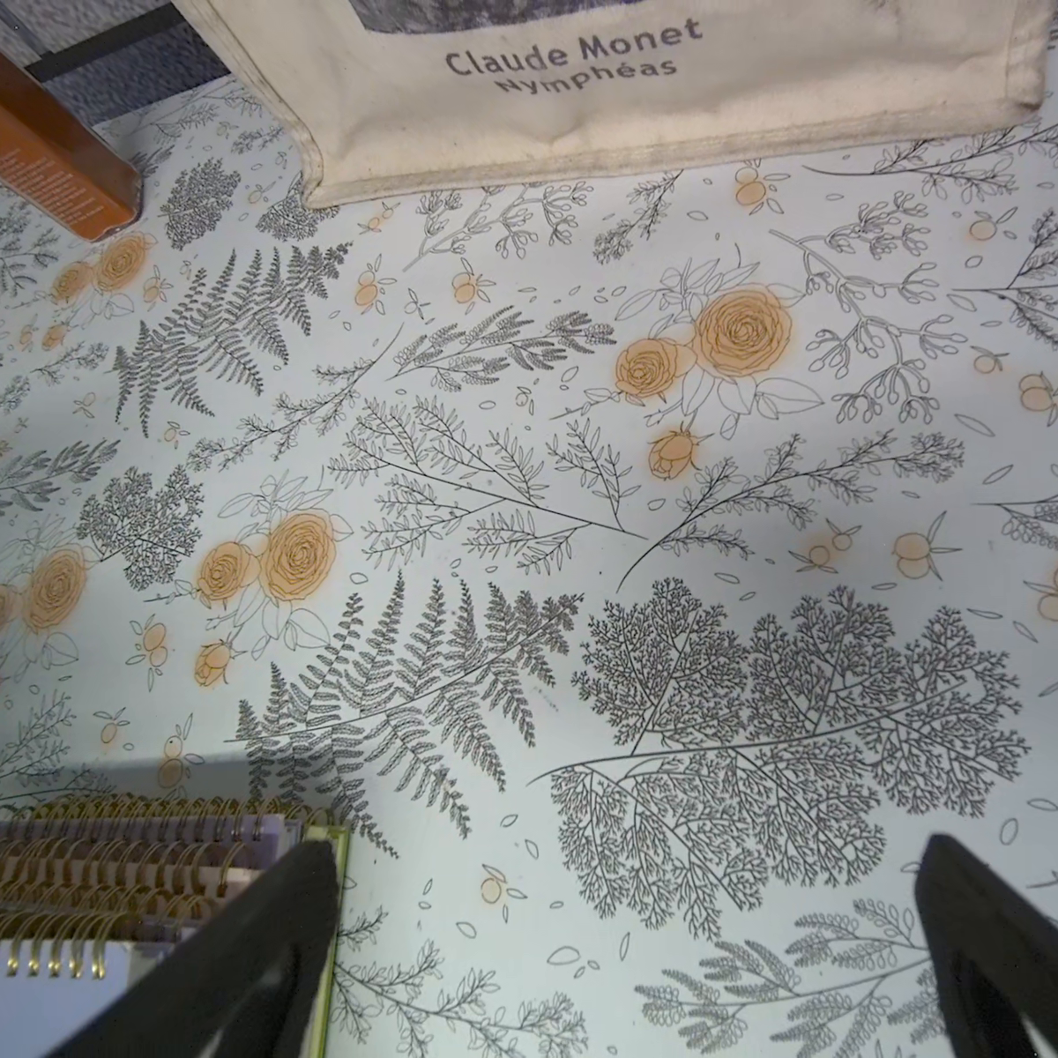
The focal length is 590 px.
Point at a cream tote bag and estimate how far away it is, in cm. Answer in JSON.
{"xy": [417, 93], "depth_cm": 27.7}
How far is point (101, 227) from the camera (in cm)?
37.5
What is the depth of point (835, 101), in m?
0.255
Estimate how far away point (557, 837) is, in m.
0.204
